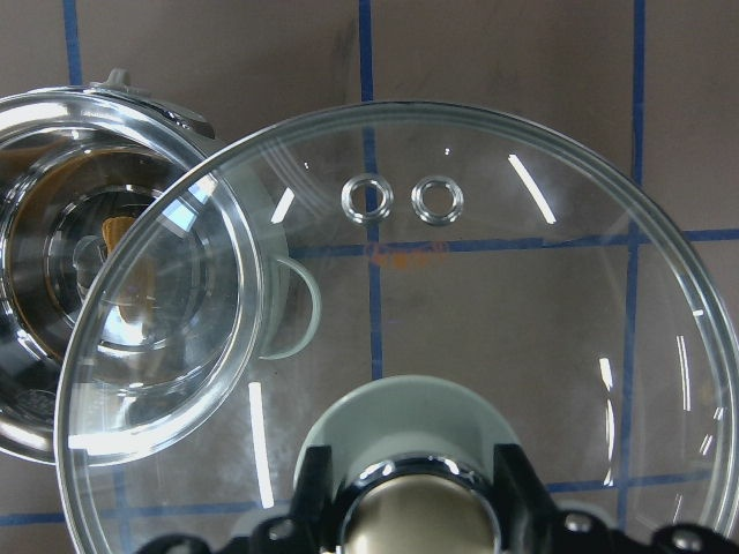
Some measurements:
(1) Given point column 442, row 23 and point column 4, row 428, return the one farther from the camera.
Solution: Point column 442, row 23
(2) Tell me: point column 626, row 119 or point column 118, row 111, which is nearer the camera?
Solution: Point column 118, row 111
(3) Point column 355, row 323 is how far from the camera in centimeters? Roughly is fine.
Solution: 46 cm
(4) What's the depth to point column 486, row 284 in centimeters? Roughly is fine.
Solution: 48 cm
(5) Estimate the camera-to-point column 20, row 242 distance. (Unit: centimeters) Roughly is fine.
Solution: 41 cm
